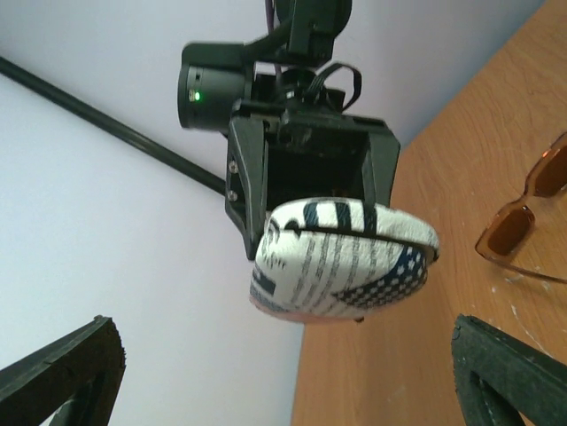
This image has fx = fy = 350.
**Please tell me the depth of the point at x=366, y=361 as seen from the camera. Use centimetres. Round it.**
Its depth is about 51 centimetres.

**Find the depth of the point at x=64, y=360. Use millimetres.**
Close to 71 millimetres.

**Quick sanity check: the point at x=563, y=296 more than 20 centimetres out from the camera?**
Yes.

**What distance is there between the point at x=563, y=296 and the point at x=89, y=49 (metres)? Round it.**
Close to 0.91 metres.

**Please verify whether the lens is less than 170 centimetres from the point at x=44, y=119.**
Yes.

